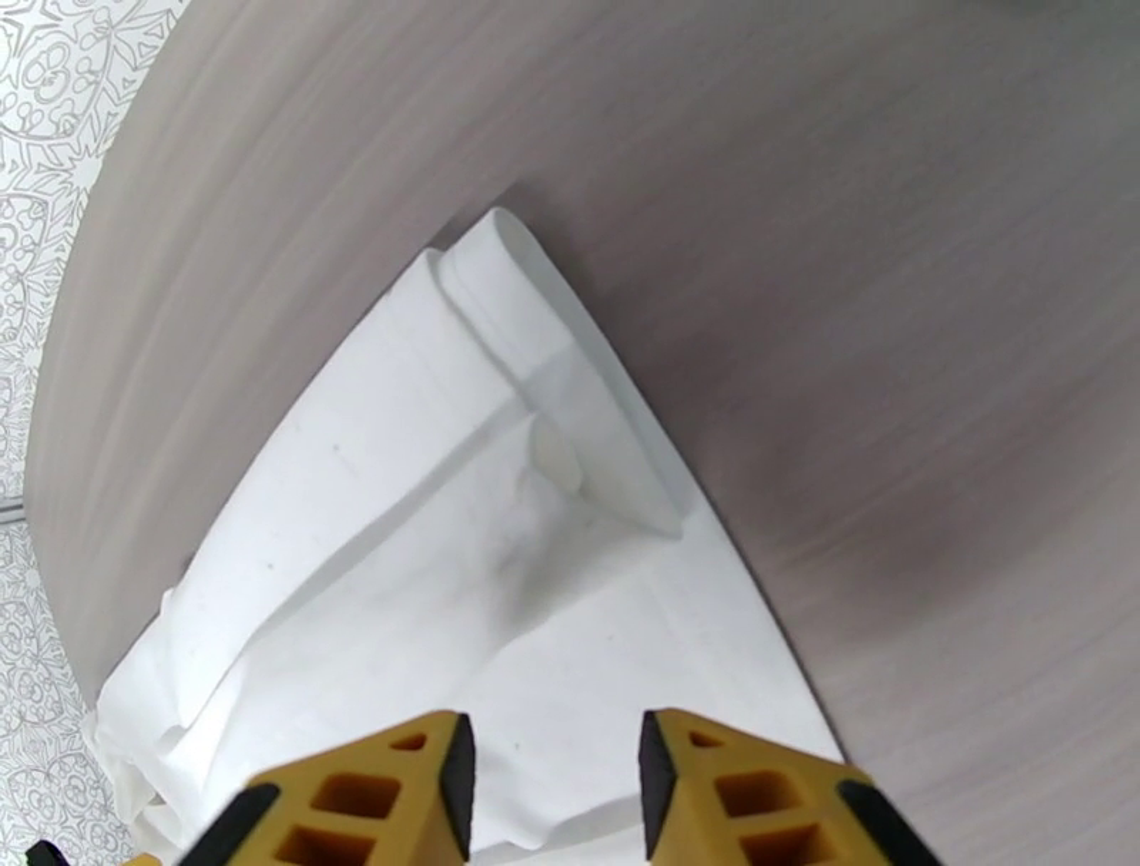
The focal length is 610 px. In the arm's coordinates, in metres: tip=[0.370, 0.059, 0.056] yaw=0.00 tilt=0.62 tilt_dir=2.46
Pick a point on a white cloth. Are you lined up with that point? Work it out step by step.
White cloth: pixel (469, 527)
Going straight down, the gripper lands at: (675, 641)
Error right in the picture ≈ -0.052 m
Error up in the picture ≈ 0.022 m
Picture right, in the arm's axes = (cos(yaw), sin(yaw)) = (cos(0.00), sin(0.00)) = (1.000, 0.000)
Picture up, in the arm's axes = (-sin(yaw), cos(yaw)) = (0.000, 1.000)
Move = error right × picture right + error up × picture up = -0.052 × (1.000, 0.000) + 0.022 × (0.000, 1.000) = (-0.052, 0.022) m
Target = tip + move = (0.370, 0.059) + (-0.052, 0.022) = (0.318, 0.081) m
Length of the move = √((-0.052)² + 0.022²) = 0.056 m
Lined up (within 0.02 m)? 0.056 ≥ 0.02, so no
